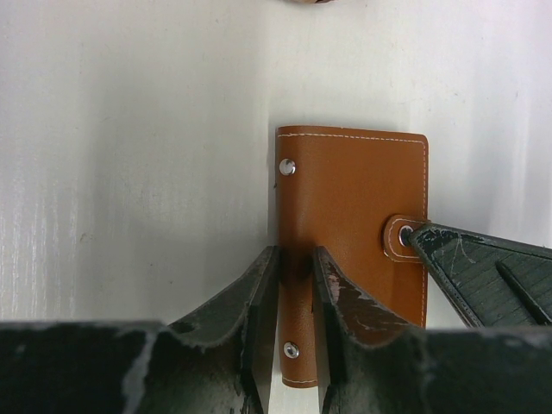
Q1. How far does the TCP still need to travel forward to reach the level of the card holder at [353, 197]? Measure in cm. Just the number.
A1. 1.9

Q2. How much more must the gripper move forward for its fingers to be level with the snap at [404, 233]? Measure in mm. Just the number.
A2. 14

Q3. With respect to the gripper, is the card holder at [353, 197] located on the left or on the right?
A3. right

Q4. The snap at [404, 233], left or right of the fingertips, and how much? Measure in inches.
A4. right: 1.9

